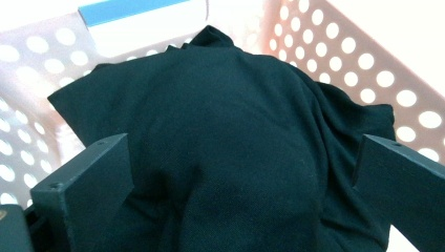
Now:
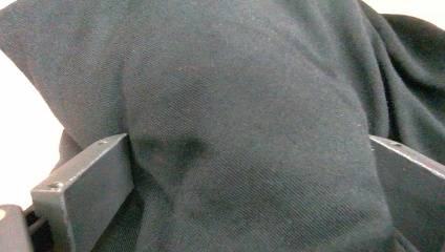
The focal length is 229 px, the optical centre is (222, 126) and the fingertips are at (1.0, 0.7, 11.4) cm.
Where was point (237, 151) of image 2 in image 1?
[221, 177]
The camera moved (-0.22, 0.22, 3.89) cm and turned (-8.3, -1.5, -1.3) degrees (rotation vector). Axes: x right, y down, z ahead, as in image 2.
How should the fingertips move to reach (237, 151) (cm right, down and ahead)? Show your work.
In image 1: (221, 177)
Lens distortion: small, but the shift is too small to rely on once the turn is undone
Depth by eye ≈ 5.8 cm
Right of the camera = (x - centre x) × depth / focal length = (237 - 222) × 5.8 / 229 = 0.4 cm
Down from the camera = (y - centre y) × depth / focal length = (151 - 126) × 5.8 / 229 = 0.6 cm
From the fingertips = (right, down, depth) - fingertips = (0.4, 0.6, 5.8) - (1.0, 0.7, 11.4) = (-0.6, -0.1, -5.6) cm
Between the fingers? no
